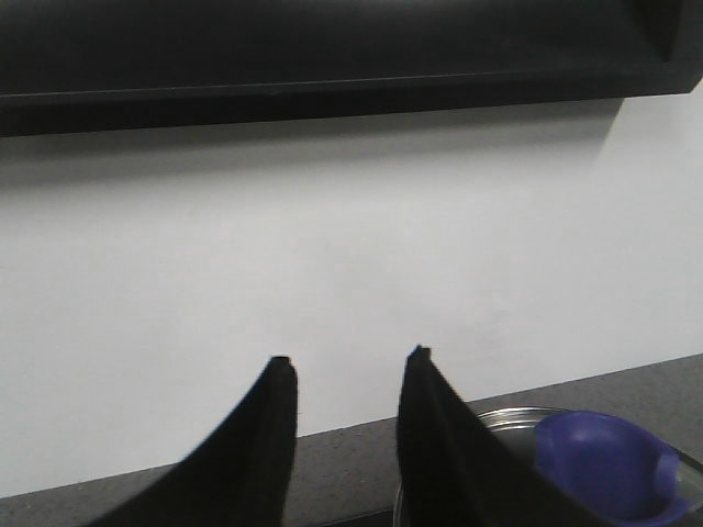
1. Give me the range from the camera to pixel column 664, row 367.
Around 0.570 m.
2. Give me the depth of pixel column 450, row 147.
I'd say 0.441 m.
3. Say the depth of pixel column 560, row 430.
0.233 m, roughly.
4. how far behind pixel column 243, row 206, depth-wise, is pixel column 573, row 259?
Close to 0.108 m.
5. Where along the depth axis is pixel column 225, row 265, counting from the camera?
Maybe 0.421 m.
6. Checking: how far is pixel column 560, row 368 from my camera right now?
Looks like 0.565 m.
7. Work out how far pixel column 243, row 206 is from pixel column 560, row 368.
Just about 0.372 m.
